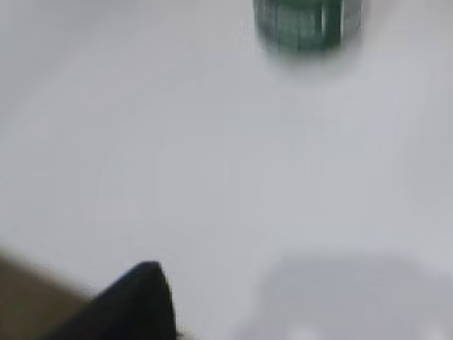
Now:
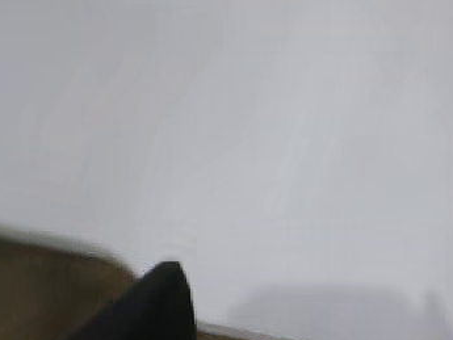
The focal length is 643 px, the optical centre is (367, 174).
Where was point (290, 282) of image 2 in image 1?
out of view
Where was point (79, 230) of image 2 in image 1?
hidden
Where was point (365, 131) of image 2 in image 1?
out of view
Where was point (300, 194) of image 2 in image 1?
out of view
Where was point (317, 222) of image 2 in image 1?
out of view
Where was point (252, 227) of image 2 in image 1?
out of view
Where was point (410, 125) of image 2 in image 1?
out of view
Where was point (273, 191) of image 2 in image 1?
out of view
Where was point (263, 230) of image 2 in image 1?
out of view
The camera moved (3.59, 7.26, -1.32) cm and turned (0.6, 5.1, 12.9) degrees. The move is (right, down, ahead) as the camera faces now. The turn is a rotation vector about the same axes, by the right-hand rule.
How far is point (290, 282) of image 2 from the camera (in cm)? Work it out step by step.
In image 1: out of view, so can't triangulate
Depth ≈ 28.7 cm
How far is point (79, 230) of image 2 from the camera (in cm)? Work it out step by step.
In image 1: hidden, so can't triangulate
Depth ≈ 29.7 cm
